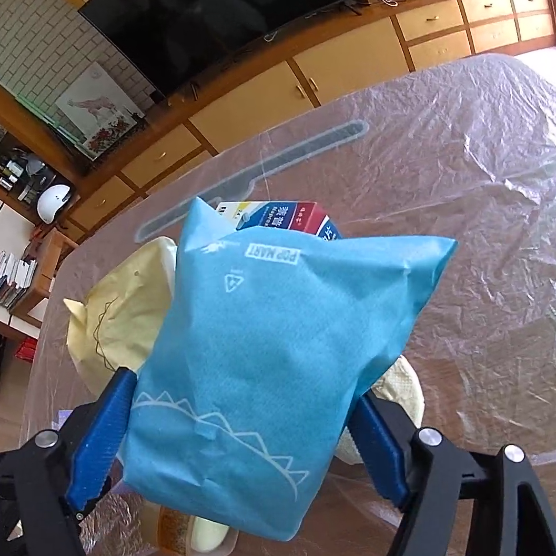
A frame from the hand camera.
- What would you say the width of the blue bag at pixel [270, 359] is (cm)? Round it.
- 6 centimetres.
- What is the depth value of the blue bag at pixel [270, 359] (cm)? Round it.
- 8 centimetres.
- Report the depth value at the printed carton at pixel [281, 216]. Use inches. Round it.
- 7 inches.
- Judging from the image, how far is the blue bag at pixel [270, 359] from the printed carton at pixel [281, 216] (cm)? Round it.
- 11 centimetres.
